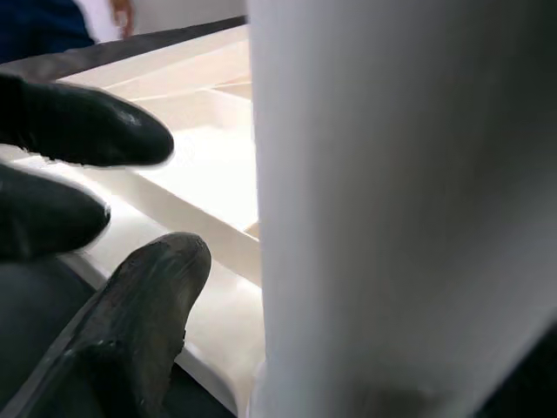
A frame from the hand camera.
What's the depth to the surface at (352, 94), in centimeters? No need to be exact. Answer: It's 7 centimeters away.
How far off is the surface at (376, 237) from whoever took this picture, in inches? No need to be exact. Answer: Roughly 3 inches from the viewpoint.
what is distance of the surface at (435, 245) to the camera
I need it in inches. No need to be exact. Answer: 3 inches or so.
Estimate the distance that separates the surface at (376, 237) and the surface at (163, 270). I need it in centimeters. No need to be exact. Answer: Just about 4 centimeters.
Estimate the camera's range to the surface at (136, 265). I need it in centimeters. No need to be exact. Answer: Roughly 8 centimeters from the viewpoint.
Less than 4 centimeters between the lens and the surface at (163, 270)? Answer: No.
